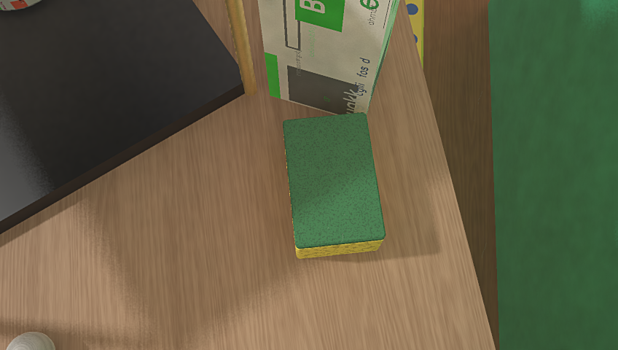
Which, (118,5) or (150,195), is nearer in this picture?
(150,195)

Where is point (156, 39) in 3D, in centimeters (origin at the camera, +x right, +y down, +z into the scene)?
(-11.5, -10.2, 41.8)

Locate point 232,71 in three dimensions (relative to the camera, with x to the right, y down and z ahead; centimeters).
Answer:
(-5.7, -7.7, 41.0)

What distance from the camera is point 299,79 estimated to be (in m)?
0.383

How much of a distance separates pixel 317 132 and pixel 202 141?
93mm

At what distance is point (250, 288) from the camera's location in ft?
1.223

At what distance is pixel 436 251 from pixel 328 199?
0.089 meters

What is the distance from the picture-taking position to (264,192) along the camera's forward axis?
0.395 meters

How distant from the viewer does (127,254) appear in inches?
14.95

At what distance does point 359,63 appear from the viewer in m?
0.341

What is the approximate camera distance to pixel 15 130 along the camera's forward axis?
0.392 metres

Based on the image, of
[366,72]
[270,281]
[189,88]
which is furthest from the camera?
[189,88]

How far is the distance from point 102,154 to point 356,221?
183 mm

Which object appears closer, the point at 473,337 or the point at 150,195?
the point at 473,337

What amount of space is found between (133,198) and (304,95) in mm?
143

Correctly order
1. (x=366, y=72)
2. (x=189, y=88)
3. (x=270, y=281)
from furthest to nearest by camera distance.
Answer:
(x=189, y=88) > (x=270, y=281) > (x=366, y=72)

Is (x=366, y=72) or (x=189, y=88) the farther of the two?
(x=189, y=88)

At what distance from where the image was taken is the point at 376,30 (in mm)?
305

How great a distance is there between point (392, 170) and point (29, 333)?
26.0 cm

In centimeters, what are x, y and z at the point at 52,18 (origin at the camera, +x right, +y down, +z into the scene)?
(-19.6, -11.9, 42.4)

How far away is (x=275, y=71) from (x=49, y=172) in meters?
0.171

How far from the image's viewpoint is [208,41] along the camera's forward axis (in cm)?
41.8

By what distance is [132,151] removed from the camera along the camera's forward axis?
395 millimetres
